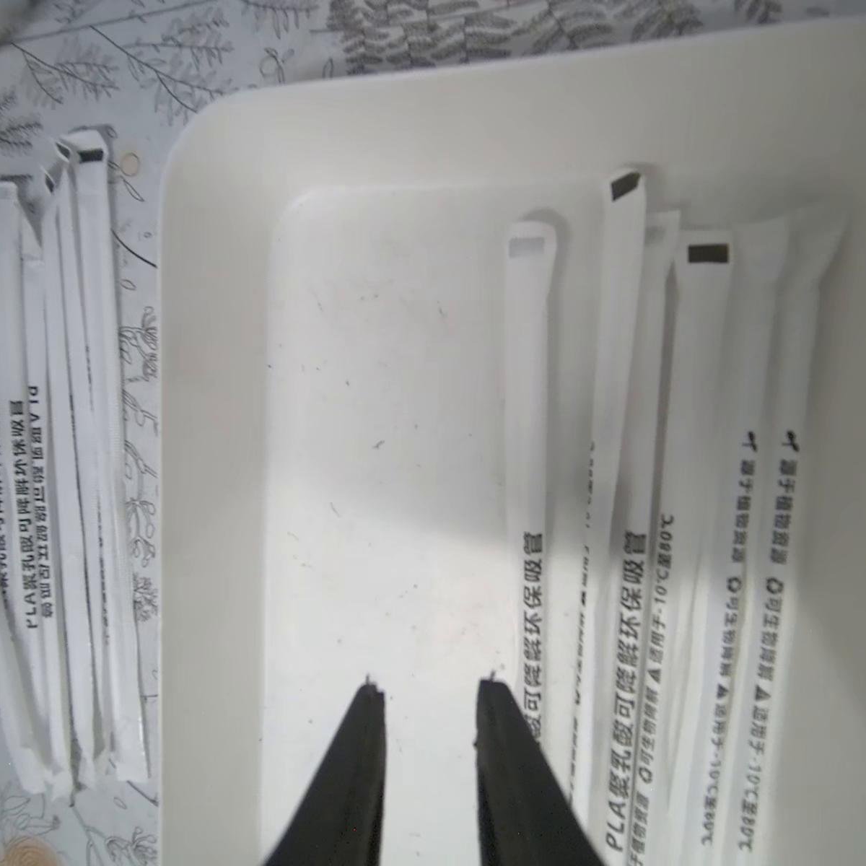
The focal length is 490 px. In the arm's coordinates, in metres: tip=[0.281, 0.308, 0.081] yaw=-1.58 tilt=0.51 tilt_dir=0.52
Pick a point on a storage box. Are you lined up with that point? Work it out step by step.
Storage box: at (382, 413)
Where the gripper would land: (485, 598)
Offset right in the image ≈ -0.036 m
Offset up in the image ≈ 0.055 m
Image right, in the arm's axes = (cos(yaw), sin(yaw)) = (cos(-1.58), sin(-1.58)) = (-0.009, -1.000)
Image up, in the arm's axes = (-sin(yaw), cos(yaw)) = (1.000, -0.009)
Move = offset right × image right + offset up × image up = -0.036 × (-0.009, -1.000) + 0.055 × (1.000, -0.009) = (0.055, 0.036) m
Goal = tip + move = (0.281, 0.308) + (0.055, 0.036) = (0.336, 0.344) m
Distance to move = √(0.055² + 0.036²) = 0.066 m
Lined up (within 0.02 m)? 0.066 ≥ 0.02, so no
